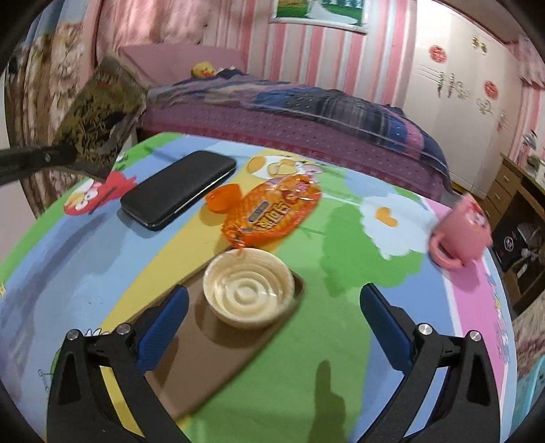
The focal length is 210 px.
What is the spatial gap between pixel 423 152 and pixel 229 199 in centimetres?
91.7

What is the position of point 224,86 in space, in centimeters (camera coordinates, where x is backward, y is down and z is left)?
(-114.3, -90.0, 31.8)

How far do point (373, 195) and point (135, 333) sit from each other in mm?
301

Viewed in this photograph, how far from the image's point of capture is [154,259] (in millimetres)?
164

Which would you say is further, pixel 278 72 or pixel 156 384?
pixel 278 72

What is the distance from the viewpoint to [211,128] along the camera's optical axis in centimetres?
107.6

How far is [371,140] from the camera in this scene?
2.619 ft

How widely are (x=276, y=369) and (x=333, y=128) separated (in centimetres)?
93.8

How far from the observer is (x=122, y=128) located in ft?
0.52

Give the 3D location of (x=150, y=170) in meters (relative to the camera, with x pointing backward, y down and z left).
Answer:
(-0.279, -0.083, 0.191)

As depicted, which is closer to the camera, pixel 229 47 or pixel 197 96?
pixel 197 96

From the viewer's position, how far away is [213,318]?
13.0cm

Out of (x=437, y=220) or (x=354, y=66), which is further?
(x=354, y=66)

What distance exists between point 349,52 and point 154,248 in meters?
3.00

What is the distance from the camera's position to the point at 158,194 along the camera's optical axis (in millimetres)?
212

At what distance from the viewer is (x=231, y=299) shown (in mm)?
133

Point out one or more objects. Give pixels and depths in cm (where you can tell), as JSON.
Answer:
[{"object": "black phone case", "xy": [177, 187], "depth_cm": 22.3}, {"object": "orange snack packet", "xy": [273, 211], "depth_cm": 22.0}, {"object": "cartoon-print tablecloth", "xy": [358, 239], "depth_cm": 20.9}, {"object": "orange cap", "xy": [221, 198], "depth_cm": 22.1}, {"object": "cream plastic lid", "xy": [249, 286], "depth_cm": 14.3}, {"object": "pink mug", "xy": [463, 232]}]

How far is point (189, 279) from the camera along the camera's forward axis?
0.15m
